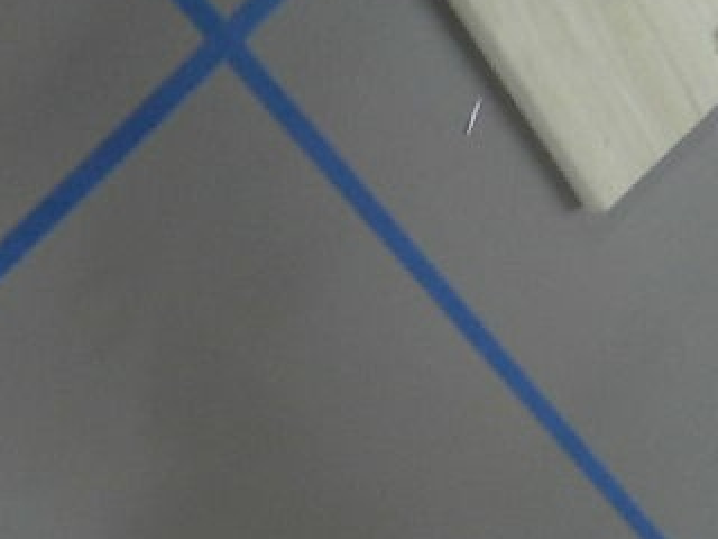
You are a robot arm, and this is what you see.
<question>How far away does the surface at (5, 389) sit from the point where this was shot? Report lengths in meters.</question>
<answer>0.412 meters</answer>
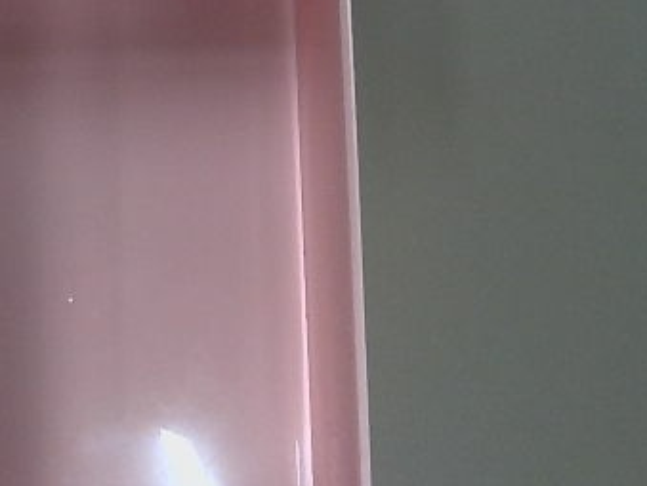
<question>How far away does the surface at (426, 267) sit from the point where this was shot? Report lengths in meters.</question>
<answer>0.426 meters</answer>
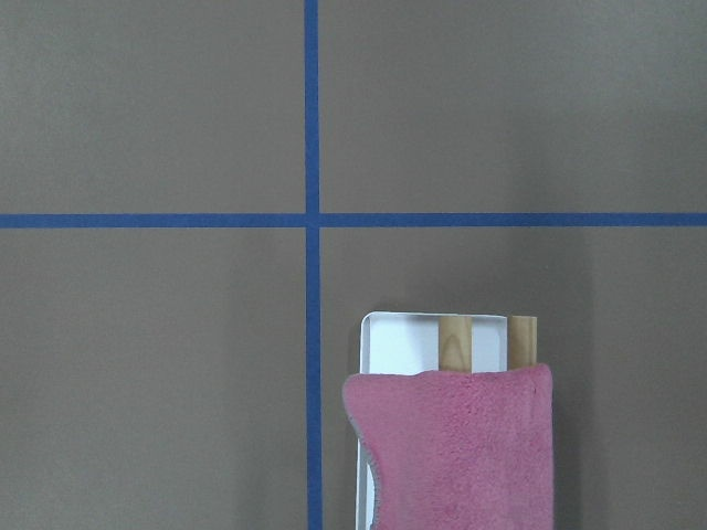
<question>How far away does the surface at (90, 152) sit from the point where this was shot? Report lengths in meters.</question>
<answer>0.369 meters</answer>
